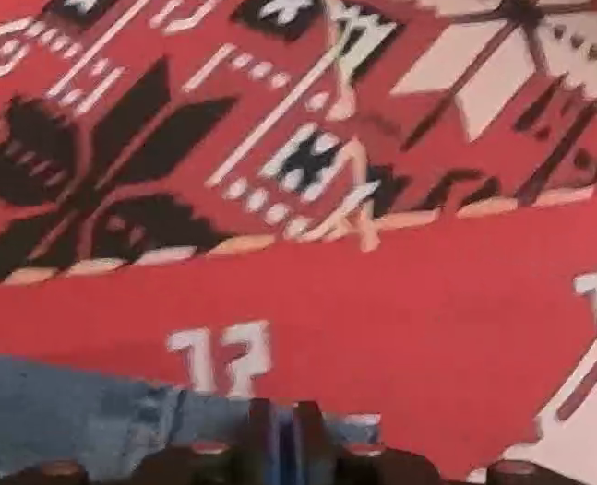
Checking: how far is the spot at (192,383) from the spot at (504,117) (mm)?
118

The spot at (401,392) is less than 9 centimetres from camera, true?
No

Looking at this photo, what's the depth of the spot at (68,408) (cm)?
16.7

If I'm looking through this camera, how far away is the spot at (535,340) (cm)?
17.4

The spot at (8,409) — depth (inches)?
6.5

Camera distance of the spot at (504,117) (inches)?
7.6

